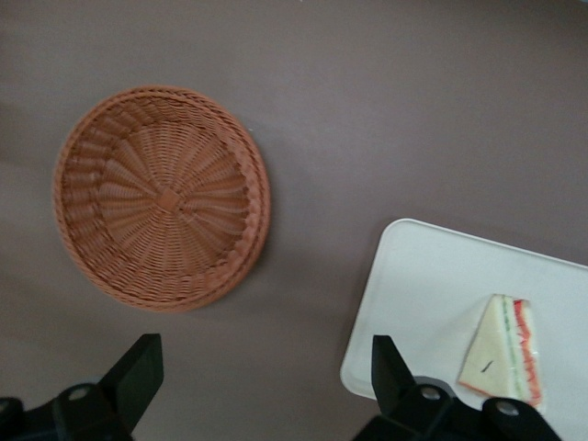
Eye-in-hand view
Prompt: Say whether the spot at (433,401) is located less than 9 inches from the camera that shot this.
[1] Yes
[2] No
Response: [1] Yes

Prompt: Guess how far the spot at (23,176) is from the lens.
[1] 21 inches
[2] 30 inches
Response: [1] 21 inches

Prompt: How far into the scene is the spot at (111,107), counting from the camera?
[1] 18 inches
[2] 38 inches
Response: [1] 18 inches

Prompt: I'd like the distance from the camera to the spot at (67,397).
[1] 4 inches
[2] 7 inches
Response: [1] 4 inches

Prompt: The spot at (521,235) — depth?
[1] 10 inches
[2] 19 inches
Response: [2] 19 inches

